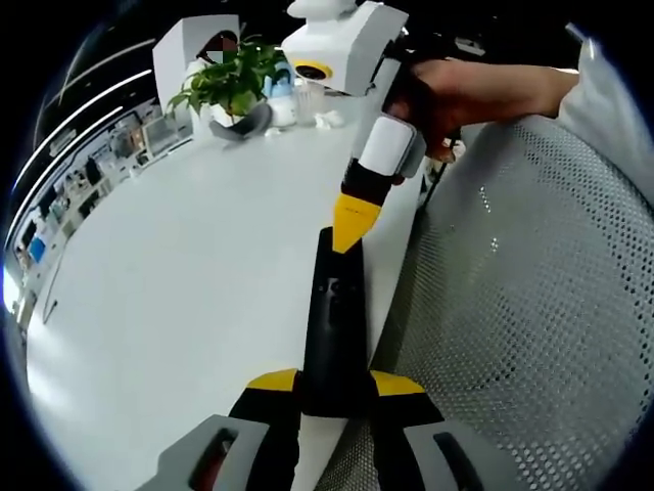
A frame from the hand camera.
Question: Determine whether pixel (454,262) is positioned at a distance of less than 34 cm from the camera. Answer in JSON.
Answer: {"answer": true}

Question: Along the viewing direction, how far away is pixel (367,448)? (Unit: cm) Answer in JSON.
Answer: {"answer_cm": 8.8}

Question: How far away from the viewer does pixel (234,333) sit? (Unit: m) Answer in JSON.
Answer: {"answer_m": 0.141}

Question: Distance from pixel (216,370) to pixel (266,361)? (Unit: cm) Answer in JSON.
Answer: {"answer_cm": 4.0}

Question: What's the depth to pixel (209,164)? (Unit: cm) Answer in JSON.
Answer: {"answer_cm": 37.7}

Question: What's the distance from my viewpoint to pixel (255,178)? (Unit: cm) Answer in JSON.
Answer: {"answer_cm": 29.8}

